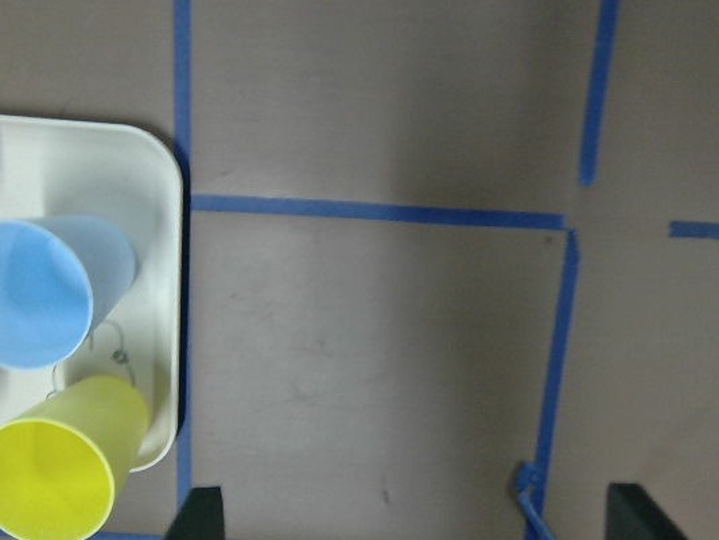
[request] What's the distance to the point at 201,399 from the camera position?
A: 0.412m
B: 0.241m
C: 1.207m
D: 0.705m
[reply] A: 0.412m
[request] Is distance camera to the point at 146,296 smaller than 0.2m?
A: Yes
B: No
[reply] B: No
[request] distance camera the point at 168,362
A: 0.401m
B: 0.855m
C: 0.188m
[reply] A: 0.401m
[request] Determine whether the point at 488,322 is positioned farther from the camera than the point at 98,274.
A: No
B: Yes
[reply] B: Yes
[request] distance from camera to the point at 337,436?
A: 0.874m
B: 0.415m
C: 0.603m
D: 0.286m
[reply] B: 0.415m
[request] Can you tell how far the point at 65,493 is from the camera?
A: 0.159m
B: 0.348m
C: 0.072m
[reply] B: 0.348m
